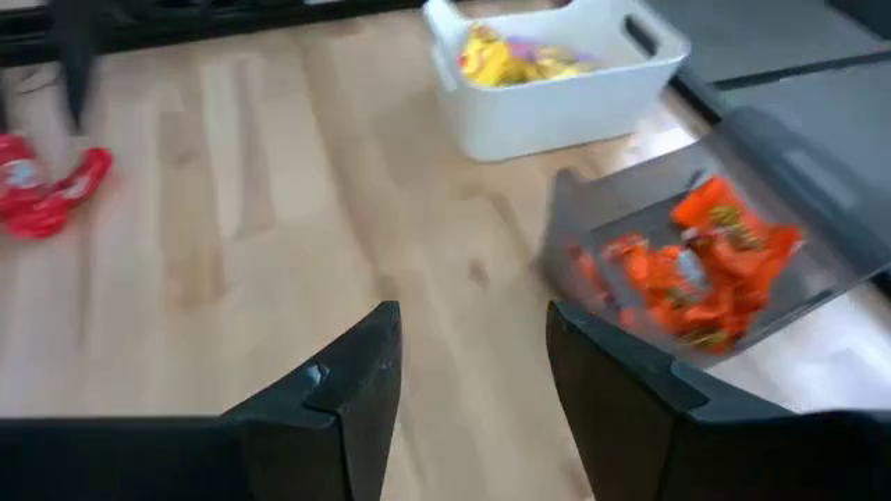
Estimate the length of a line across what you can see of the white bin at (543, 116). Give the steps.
Actual size ≈ 18.6 cm
Opposite edges: (440, 80), (667, 80)
Size in the image = 667 - 440 = 227 px
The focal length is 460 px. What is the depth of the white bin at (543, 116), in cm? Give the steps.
Distance = focal length × actual size / size in the image = 460 × 18.6 / 227 = 37.7 cm
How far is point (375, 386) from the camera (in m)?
0.074
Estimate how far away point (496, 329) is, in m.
0.305
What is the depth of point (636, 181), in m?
0.338
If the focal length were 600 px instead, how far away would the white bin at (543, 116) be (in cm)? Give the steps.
Distance = focal length × actual size / size in the image = 600 × 18.6 / 227 = 49.2 cm
